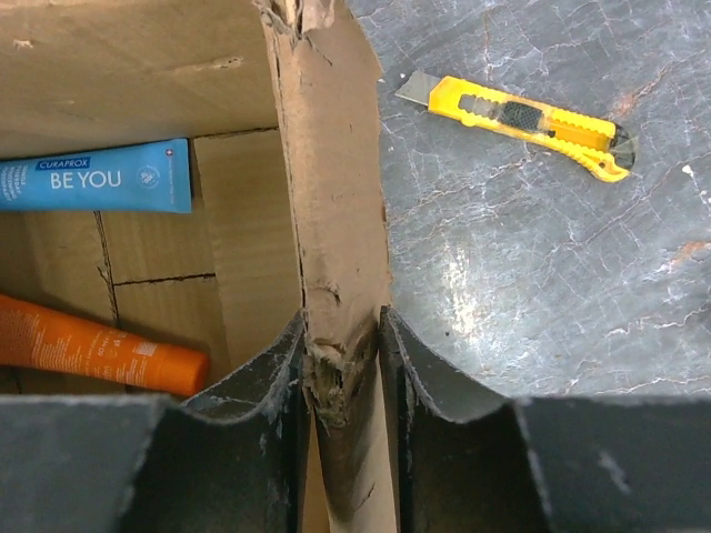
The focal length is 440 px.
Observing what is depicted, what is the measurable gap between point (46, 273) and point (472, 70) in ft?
1.02

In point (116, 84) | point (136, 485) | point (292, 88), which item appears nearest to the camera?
point (136, 485)

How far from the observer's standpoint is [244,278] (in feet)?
0.94

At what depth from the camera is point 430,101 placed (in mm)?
262

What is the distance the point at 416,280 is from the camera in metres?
0.29

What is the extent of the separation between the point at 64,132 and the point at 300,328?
18.0cm

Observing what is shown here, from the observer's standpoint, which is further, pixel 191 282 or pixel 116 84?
pixel 191 282

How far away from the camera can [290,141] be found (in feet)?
0.33

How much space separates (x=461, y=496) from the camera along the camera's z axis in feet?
0.18

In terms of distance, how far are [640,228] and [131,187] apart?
31.7 centimetres

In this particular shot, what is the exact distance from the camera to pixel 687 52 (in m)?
0.26

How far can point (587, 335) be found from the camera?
0.930ft

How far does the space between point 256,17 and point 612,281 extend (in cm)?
26.5

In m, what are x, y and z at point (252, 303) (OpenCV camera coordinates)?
(-0.066, 0.024, 0.286)

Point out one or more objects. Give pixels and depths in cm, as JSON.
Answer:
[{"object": "blue tube", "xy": [94, 176], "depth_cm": 25.7}, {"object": "orange tube", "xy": [100, 344], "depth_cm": 27.0}, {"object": "utility knife", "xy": [517, 114], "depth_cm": 25.6}]

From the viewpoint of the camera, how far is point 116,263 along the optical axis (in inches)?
11.45

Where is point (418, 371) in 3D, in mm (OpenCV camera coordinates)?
(14, 22, 92)
